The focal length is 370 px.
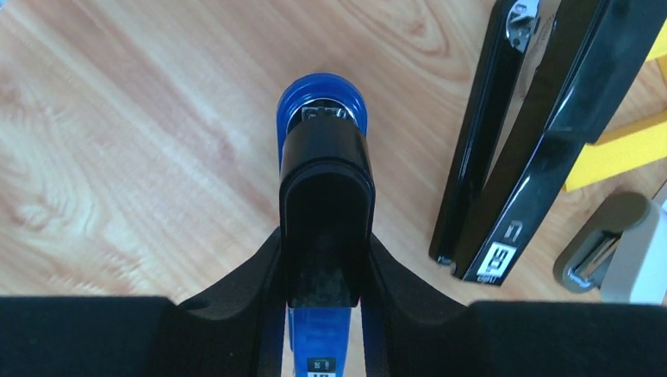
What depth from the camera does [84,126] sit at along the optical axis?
17.7 cm

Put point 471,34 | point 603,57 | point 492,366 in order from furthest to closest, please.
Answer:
1. point 471,34
2. point 603,57
3. point 492,366

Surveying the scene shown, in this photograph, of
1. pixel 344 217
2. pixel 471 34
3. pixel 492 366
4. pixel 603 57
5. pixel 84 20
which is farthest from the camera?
pixel 471 34

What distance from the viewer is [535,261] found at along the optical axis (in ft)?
0.74

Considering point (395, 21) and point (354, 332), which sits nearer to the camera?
point (395, 21)

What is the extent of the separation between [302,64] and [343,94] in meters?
0.05

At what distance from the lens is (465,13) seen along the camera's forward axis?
0.619 feet

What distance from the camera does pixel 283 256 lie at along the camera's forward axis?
11.5cm

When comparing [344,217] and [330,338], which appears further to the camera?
[330,338]

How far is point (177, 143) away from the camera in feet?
0.60

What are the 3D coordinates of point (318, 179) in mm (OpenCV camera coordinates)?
(-4, -3, 103)

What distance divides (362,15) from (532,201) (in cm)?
11.8

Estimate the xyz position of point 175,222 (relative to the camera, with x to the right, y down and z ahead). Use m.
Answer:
(-0.083, 0.018, 0.193)

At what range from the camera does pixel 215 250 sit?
0.651 ft

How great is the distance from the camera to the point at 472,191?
19.8 cm

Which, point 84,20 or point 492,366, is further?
point 84,20

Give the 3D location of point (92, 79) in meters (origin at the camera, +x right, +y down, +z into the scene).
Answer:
(-0.115, -0.052, 0.173)

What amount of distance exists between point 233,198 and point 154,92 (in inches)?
2.53

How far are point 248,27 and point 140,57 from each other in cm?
5.3

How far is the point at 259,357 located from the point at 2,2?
0.20m

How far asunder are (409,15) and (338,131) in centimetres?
10.1

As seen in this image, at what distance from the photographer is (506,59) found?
0.616ft

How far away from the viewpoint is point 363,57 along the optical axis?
187 millimetres
